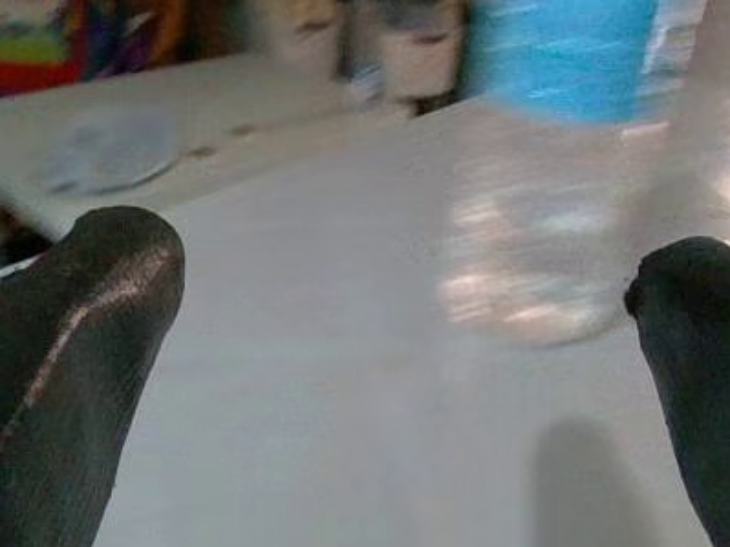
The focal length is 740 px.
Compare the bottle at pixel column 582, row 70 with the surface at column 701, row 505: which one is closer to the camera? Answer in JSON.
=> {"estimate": "surface at column 701, row 505"}
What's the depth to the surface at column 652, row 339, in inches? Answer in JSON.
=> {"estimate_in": 4.0}
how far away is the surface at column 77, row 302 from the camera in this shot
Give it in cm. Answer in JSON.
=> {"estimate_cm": 7.4}
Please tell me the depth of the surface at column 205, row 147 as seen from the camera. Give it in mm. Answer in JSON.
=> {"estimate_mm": 1048}
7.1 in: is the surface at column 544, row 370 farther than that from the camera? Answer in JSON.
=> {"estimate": true}
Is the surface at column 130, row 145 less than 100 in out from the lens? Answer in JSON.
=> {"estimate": true}
